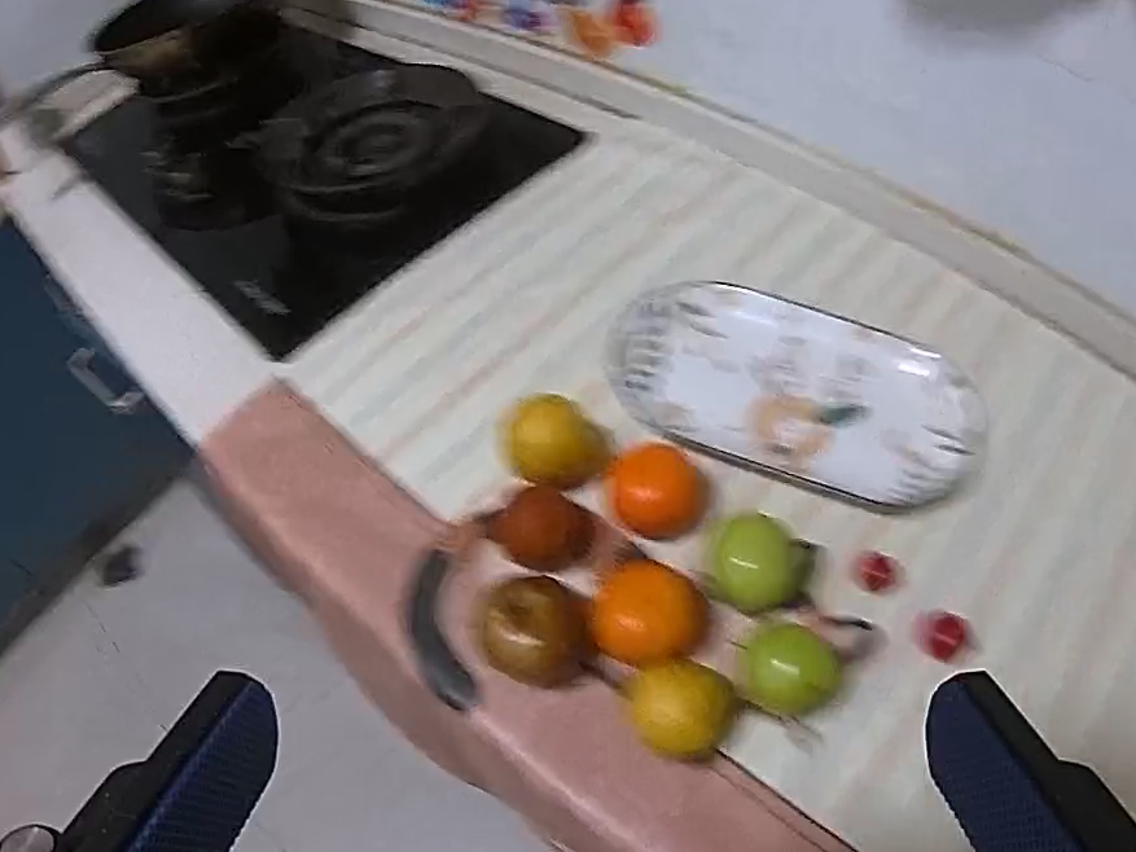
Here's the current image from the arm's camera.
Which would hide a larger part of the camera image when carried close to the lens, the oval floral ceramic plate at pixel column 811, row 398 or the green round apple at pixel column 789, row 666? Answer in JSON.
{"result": "the oval floral ceramic plate"}
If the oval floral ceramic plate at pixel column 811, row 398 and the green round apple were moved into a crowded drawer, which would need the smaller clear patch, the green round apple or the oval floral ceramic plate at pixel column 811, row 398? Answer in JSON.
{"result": "the green round apple"}
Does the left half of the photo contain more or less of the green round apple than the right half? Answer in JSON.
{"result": "less"}
